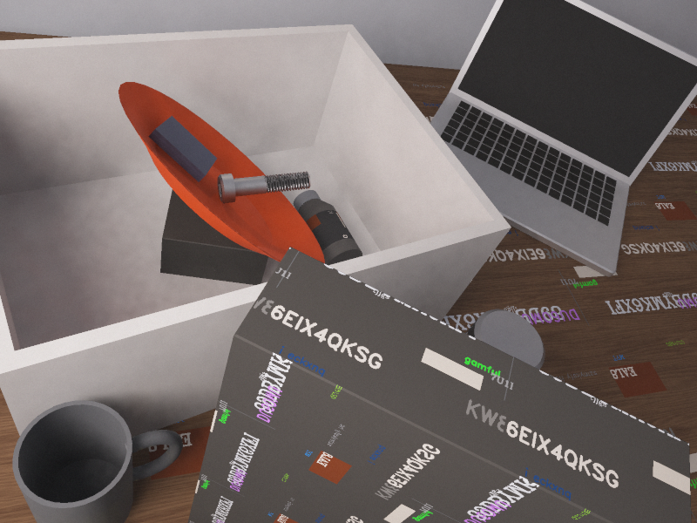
How much distance separates the camera from the bottle near (x=327, y=227)? No need to be exact.
63 centimeters
Let me know the depth of the plate near (x=244, y=215). No need to be exact.
53 centimeters
I want to know how far the laptop near (x=564, y=119) is from the camera. No need to be exact.
89 centimeters
Which has more distance from the camera: the spot at (x=191, y=326) or the tile near (x=183, y=148)?
The tile near (x=183, y=148)
Range to the spot at (x=320, y=425)? No need to be exact.
27 centimeters
What's the spatial distance between the laptop near (x=564, y=119) and the bottle near (x=327, y=227)? No need to be exact.
47 centimeters
Tell me if the spot at (x=592, y=355) is nearer to the camera than 28 centimeters. Answer yes or no.
No
Give the depth of the spot at (x=326, y=457) relative to the camera. No need to be exact.
29 centimeters
